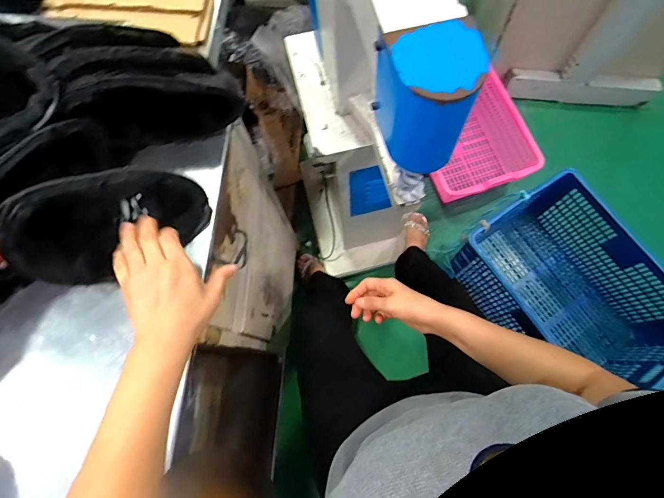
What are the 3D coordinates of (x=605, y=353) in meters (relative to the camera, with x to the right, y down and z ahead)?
(0.934, 0.354, 1.189)

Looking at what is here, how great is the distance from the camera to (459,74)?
1.165 feet

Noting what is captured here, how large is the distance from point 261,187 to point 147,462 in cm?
54.8

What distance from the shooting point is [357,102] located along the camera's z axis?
655 mm

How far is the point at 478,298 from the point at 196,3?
1.018 meters

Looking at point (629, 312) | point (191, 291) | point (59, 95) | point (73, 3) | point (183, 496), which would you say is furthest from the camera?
point (629, 312)

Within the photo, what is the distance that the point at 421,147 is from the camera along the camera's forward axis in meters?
0.456

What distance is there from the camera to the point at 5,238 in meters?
0.412

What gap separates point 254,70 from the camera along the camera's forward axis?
1325 millimetres

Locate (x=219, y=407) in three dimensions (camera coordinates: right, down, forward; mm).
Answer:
(-296, 426, 1033)

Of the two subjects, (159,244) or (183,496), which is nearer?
(159,244)

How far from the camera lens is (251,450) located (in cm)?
105.7

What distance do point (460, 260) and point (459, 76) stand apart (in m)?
0.863

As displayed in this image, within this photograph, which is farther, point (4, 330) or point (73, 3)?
point (73, 3)

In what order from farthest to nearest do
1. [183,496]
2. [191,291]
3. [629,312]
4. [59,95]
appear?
[629,312] → [183,496] → [59,95] → [191,291]

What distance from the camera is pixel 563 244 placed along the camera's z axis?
48.74 inches

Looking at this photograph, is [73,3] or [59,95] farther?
[73,3]

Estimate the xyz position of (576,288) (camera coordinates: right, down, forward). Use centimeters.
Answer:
(86.7, 13.9, 124.5)

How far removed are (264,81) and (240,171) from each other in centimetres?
82.0

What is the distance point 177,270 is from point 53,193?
14.5 cm

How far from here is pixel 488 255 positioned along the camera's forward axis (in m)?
1.264

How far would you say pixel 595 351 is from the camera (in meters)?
1.198

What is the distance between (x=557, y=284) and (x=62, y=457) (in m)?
1.369
